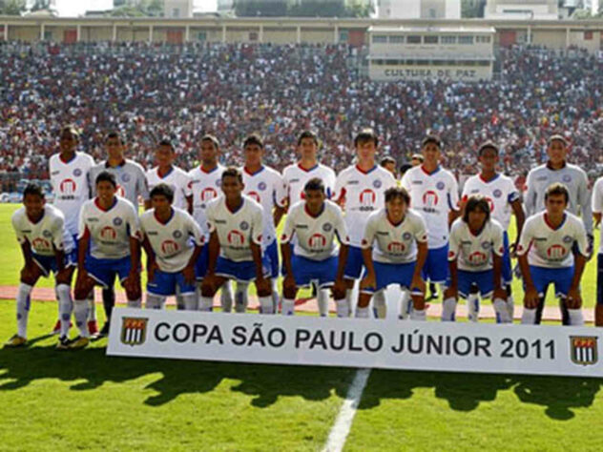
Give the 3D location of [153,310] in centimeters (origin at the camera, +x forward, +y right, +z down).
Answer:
(679, -122, 69)

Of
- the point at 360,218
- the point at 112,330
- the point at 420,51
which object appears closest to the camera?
the point at 112,330

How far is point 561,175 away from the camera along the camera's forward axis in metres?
8.01

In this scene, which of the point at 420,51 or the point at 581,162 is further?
the point at 420,51

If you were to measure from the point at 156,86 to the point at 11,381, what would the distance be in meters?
39.8

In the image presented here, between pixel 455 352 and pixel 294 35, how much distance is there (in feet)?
157

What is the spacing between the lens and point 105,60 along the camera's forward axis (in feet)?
157

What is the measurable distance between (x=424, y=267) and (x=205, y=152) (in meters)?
2.51

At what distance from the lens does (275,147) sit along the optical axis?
3769 centimetres

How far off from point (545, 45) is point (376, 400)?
4902cm

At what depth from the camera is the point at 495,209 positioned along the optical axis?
8188mm

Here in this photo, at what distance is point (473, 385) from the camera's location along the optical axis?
6180mm

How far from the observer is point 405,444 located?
4875mm

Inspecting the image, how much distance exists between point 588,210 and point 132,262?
4.52 meters

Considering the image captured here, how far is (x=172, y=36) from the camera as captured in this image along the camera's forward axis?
177 ft

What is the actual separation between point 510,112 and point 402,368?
36.6 m

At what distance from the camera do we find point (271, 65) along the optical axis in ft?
154

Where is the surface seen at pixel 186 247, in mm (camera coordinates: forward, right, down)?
(7562, -1053, 197)

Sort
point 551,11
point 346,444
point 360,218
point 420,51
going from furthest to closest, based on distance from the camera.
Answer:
1. point 551,11
2. point 420,51
3. point 360,218
4. point 346,444

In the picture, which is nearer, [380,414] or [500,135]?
[380,414]

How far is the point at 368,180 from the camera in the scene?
8.07m

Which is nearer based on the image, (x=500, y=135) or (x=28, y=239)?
(x=28, y=239)

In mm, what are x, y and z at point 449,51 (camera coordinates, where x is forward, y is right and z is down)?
(46188, 8300, -9741)
